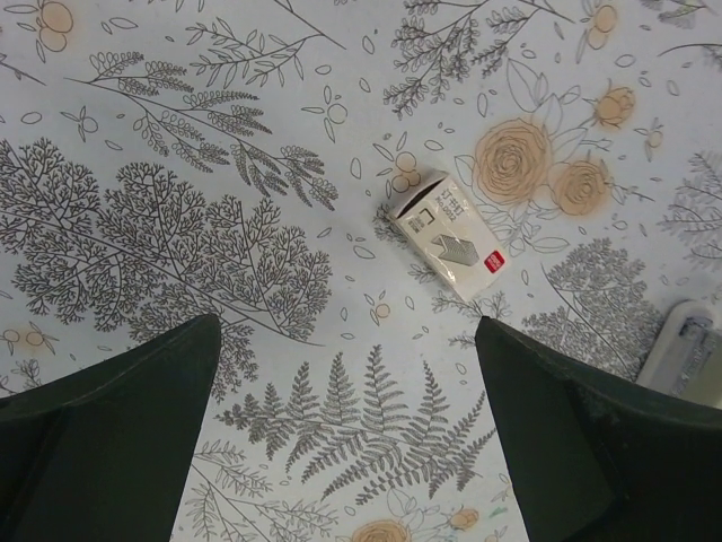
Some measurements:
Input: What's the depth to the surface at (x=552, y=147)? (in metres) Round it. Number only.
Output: 0.21
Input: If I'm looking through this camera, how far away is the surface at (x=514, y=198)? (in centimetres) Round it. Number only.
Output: 21
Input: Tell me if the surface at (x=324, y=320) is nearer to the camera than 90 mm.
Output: no
